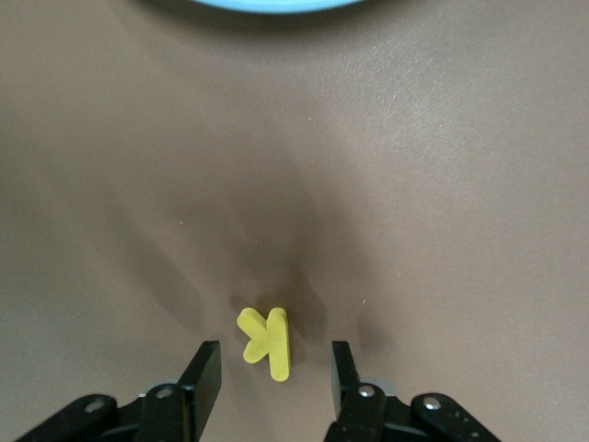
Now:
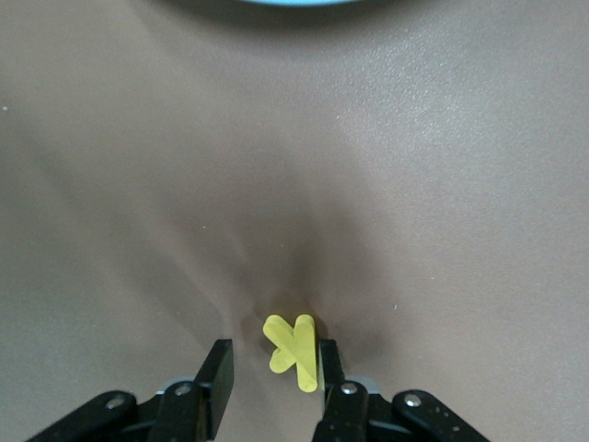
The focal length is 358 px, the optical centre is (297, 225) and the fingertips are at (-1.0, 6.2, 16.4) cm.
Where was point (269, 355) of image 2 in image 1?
[244, 346]
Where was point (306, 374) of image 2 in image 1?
[278, 364]
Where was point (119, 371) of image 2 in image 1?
[98, 360]
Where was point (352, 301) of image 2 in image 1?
[336, 296]
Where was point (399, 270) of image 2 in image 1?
[388, 266]
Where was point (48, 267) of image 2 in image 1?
[29, 259]
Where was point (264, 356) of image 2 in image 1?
[239, 347]
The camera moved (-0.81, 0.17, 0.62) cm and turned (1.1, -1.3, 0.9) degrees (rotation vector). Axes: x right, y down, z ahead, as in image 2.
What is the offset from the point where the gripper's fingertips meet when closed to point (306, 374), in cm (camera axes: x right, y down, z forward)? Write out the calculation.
Match in image 1: (278, 364)
Lens distortion: small
Without the rotation = (278, 364) rotated by (-1.1, 1.3, -0.9) degrees = (288, 372)
Parallax in x = 288 - 306 = -18 px
Pixels from centre = 288 - 297 = -9 px
Depth = (focal length * move right - pixels from centre * move ahead) / parallax = (358 * (-0.81) - (-9) * 0.62) / (-18) = (-289.98 - (-5.58)) / (-18) = -284.4 / (-18) = 15.8 cm
Right of the camera = (x - centre x) * depth / focal length = (306 - 297) * 15.8 / 358 = 0.4 cm
Down from the camera = (y - centre y) * depth / focal length = (374 - 225) * 15.8 / 358 = 6.6 cm
Offset = (right, down, depth) - fingertips = (0.4, 6.6, 15.8) - (-1.0, 6.2, 16.4) = (1.4, 0.4, -0.6) cm
Between the fingers? yes
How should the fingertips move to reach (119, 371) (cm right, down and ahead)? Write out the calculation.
Match in image 1: (98, 360)
Lens distortion: small
Without the rotation = (98, 360) rotated by (-1.1, 1.3, -0.9) degrees = (109, 369)
Parallax in x = 109 - 119 = -10 px
Pixels from centre = 109 - 297 = -188 px
Depth = (focal length * move right - pixels from centre * move ahead) / parallax = (358 * (-0.81) - (-188) * 0.62) / (-10) = (-289.98 - (-116.56)) / (-10) = -173.42 / (-10) = 17.3 cm
Right of the camera ≈ -8.7 cm
Down from the camera ≈ 7.2 cm
Offset = (right, down, depth) - fingertips = (-8.7, 7.2, 17.3) - (-1.0, 6.2, 16.4) = (-7.7, 1.0, 0.9) cm
Between the fingers? no
